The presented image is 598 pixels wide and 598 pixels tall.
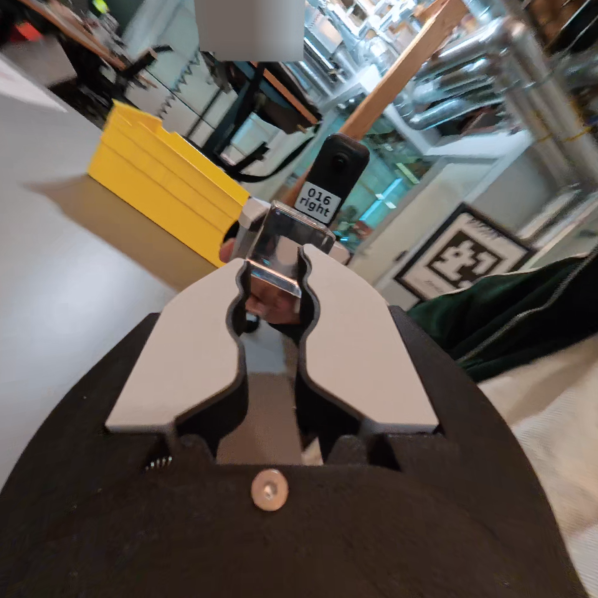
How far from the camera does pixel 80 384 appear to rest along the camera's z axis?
6.9 centimetres

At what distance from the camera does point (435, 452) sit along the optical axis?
0.063 metres

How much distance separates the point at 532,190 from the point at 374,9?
8.615 feet

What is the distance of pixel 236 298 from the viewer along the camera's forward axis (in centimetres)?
9.8

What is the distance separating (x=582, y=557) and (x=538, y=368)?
0.500 ft

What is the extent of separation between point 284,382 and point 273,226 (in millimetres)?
237

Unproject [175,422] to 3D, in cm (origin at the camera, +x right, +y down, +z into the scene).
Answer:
(-2.6, 2.5, 6.4)

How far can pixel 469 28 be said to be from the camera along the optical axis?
8.871 feet

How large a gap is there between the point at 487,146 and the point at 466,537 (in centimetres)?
407.6

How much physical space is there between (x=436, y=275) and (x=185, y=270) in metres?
0.830

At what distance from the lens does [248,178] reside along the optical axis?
1.968 m

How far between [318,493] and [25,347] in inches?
7.66

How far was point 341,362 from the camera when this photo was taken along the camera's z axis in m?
0.079

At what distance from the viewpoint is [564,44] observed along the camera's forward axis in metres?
2.415

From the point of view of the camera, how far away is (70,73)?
7.398ft

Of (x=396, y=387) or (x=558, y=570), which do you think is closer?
(x=558, y=570)

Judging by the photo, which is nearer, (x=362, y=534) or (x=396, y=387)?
(x=362, y=534)

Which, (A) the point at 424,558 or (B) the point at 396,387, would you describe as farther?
(B) the point at 396,387

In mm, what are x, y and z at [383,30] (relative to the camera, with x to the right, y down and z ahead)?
(927, -2997, 3335)

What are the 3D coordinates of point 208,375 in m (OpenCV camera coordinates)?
(-0.022, 0.018, 0.074)

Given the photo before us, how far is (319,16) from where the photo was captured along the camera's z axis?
13.457 ft
